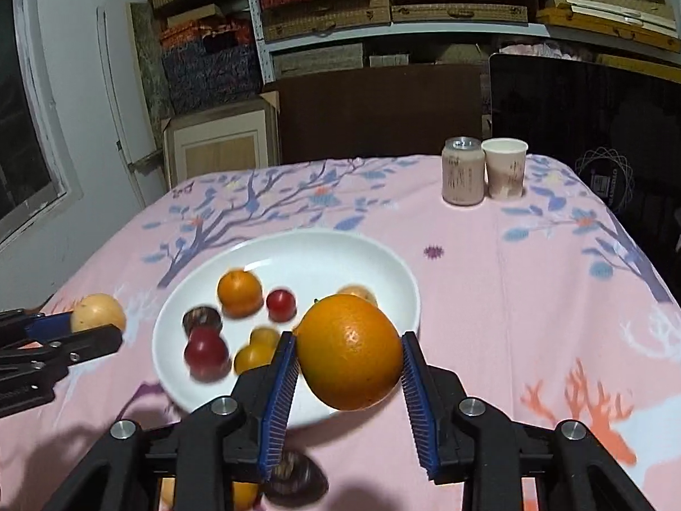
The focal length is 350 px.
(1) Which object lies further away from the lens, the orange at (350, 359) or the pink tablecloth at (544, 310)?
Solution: the pink tablecloth
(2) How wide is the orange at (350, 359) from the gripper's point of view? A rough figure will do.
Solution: 4 centimetres
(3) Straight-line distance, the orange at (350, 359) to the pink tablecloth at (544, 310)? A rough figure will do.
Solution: 27 centimetres
